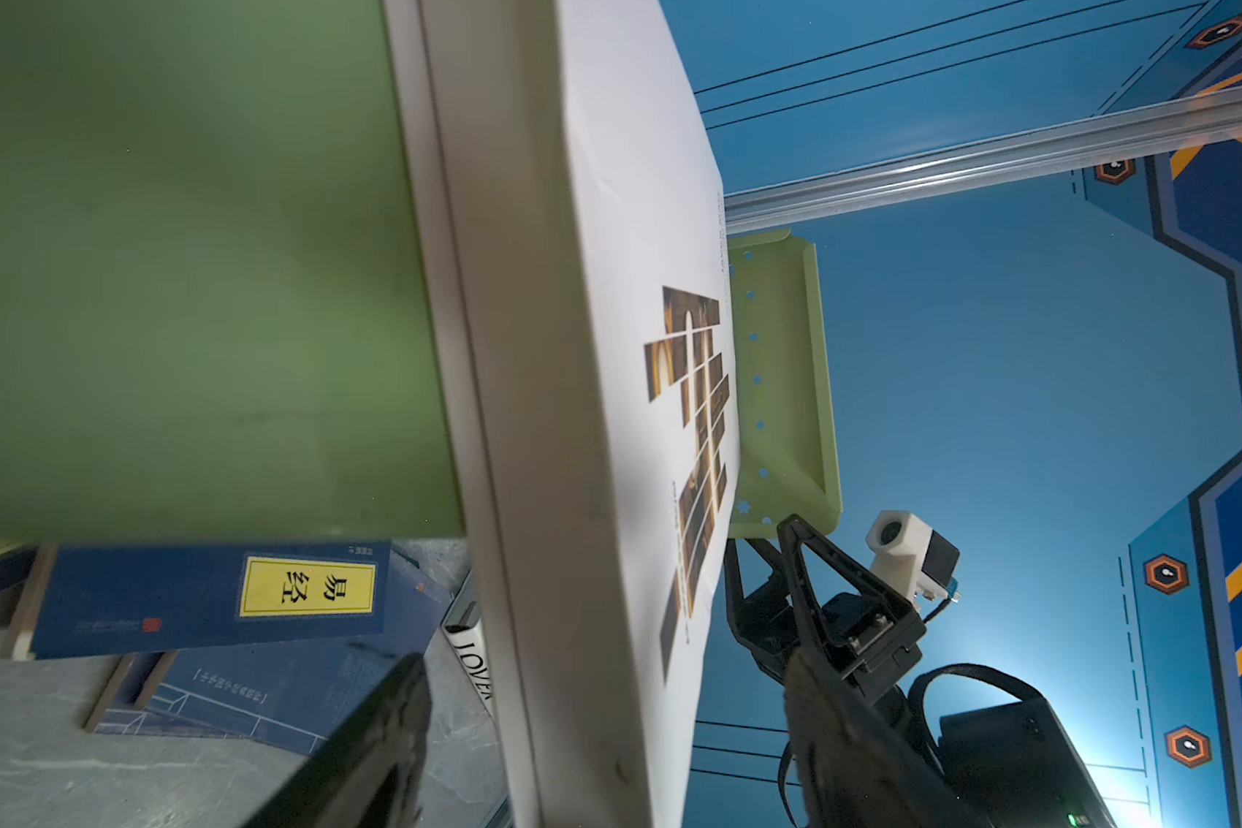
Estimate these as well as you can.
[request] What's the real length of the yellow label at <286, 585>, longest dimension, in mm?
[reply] 87 millimetres
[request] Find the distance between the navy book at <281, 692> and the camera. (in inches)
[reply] 12.3 inches
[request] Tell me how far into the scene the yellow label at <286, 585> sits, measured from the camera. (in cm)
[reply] 30.1 centimetres
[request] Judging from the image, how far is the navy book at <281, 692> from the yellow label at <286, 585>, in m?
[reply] 0.069 metres
